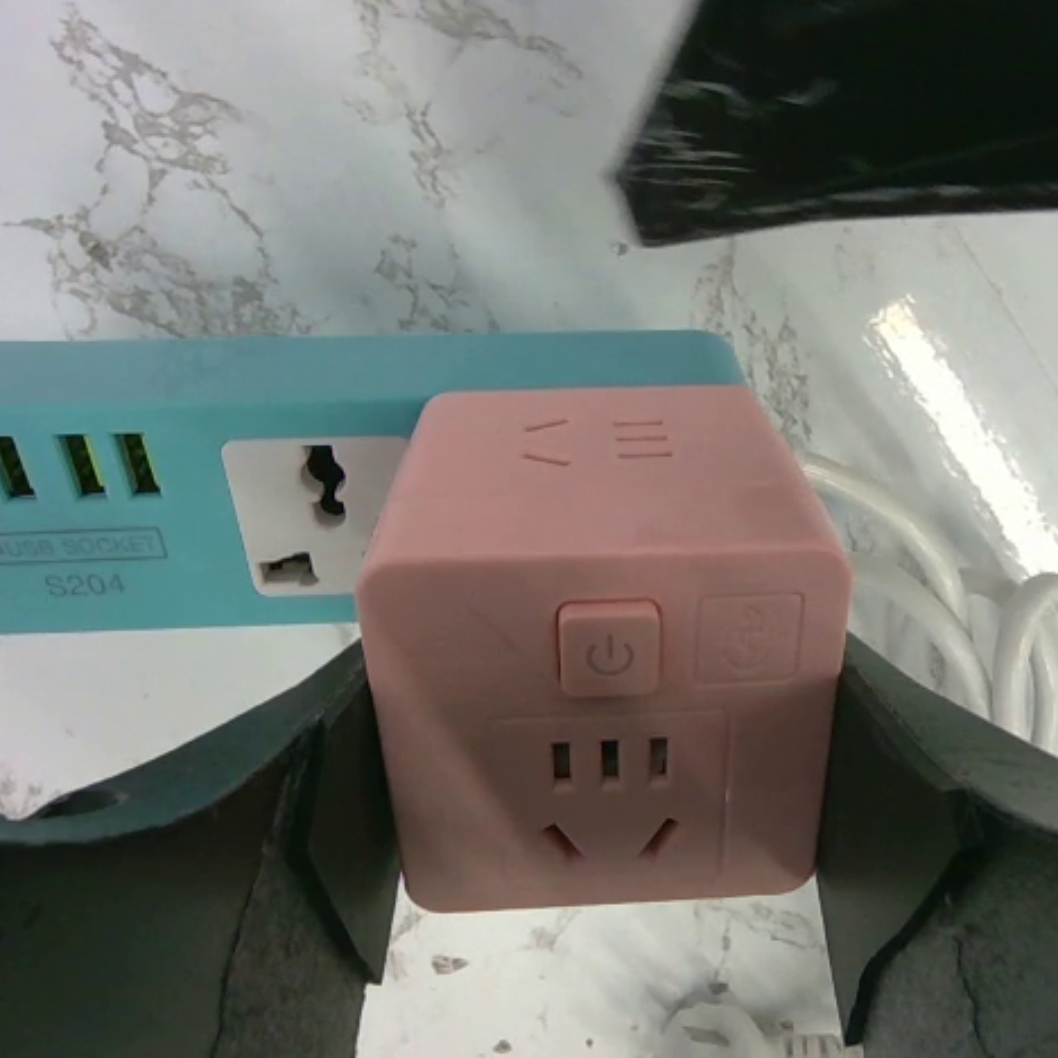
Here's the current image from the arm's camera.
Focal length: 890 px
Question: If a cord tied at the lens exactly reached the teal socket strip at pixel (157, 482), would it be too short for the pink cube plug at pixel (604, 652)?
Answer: no

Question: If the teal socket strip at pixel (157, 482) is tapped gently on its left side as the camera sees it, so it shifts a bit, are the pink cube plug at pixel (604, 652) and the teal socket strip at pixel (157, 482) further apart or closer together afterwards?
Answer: closer together

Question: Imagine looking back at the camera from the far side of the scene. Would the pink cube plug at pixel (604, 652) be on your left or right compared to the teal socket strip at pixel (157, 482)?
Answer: left

